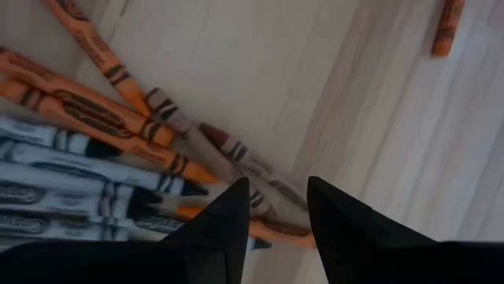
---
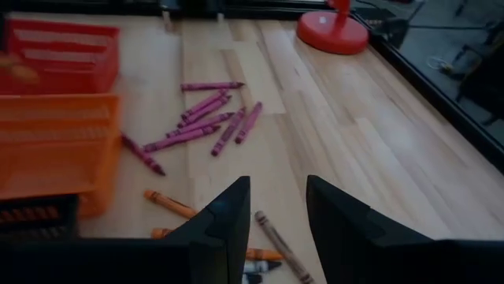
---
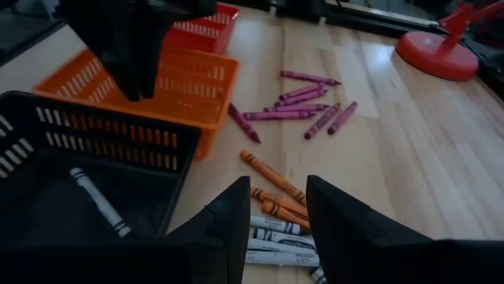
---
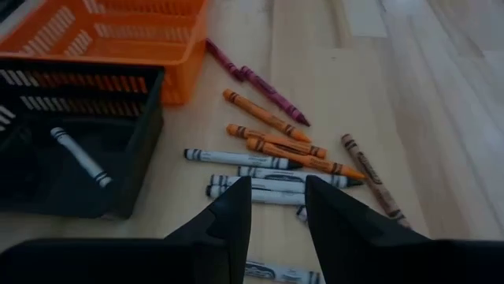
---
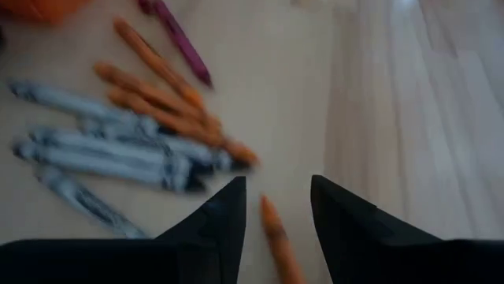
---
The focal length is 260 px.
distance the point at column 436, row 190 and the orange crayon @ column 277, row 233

4.2 inches

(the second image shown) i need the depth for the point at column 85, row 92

11.4 inches

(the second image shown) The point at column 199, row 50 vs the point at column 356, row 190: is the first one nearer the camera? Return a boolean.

false

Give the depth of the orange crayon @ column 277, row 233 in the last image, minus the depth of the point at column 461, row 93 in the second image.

-69.0 inches

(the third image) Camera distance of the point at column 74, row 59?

9.1 inches

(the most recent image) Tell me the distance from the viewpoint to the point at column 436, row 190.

6.1 inches

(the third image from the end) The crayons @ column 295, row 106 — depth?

12.6 inches

